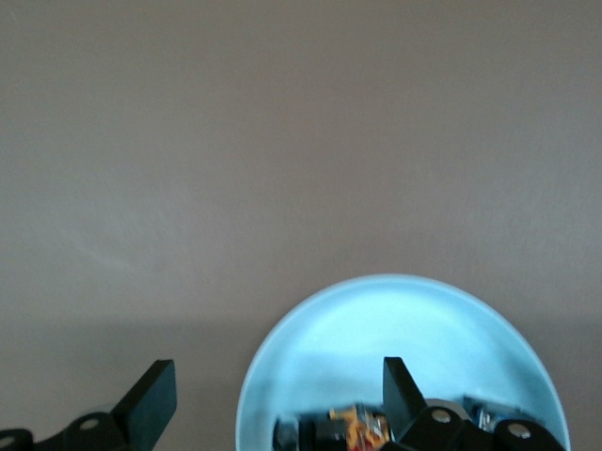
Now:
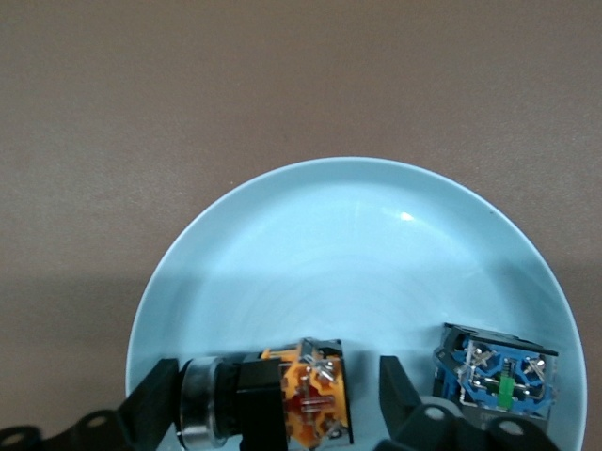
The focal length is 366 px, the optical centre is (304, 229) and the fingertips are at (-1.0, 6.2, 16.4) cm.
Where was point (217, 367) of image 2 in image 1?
[299, 425]
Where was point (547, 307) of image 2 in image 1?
[539, 387]
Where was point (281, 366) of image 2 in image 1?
[345, 424]
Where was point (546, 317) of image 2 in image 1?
[538, 394]
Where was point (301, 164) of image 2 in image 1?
[359, 280]
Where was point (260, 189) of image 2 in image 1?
[330, 295]
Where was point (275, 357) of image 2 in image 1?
[339, 418]
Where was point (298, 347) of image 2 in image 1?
[354, 409]
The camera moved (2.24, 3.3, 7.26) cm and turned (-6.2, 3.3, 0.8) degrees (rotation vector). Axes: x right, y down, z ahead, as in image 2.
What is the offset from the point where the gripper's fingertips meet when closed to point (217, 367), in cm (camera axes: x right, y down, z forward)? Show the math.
Match in image 1: (299, 425)
Lens distortion: small
With the camera's turn undone = (299, 425) rotated by (6.2, -3.3, -0.8) degrees = (281, 377)
Disparity in x = 281 - 217 = 64 px
Pixels from centre = 281 - 304 = -23 px
Depth = (focal length * move right - pixels from centre * move ahead) / disparity = (366 * 2.24 - (-23) * 7.26) / 64 = (819.84 - (-166.98)) / 64 = 986.82 / 64 = 15.4 cm
Right of the camera = (x - centre x) * depth / focal length = (217 - 304) * 15.4 / 366 = -3.7 cm
Down from the camera = (y - centre y) * depth / focal length = (367 - 229) * 15.4 / 366 = 5.8 cm
Offset = (right, down, depth) - fingertips = (-3.7, 5.8, 15.4) - (-1.0, 6.2, 16.4) = (-2.7, -0.4, -1.0) cm
Between the fingers? maybe
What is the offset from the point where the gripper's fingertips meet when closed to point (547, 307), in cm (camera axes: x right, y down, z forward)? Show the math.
Match in image 1: (539, 387)
Lens distortion: small
With the camera's turn undone = (539, 387) rotated by (6.2, -3.3, -0.8) degrees = (504, 335)
Disparity in x = 504 - 547 = -43 px
Pixels from centre = 504 - 304 = 200 px
Depth = (focal length * move right - pixels from centre * move ahead) / disparity = (366 * 2.24 - 200 * 7.26) / (-43) = (819.84 - 1452) / (-43) = -632.16 / (-43) = 14.7 cm
Right of the camera: about 9.9 cm
Down from the camera: about 3.2 cm
Offset = (right, down, depth) - fingertips = (9.9, 3.2, 14.7) - (-1.0, 6.2, 16.4) = (10.9, -3.0, -1.7) cm
Between the fingers? no
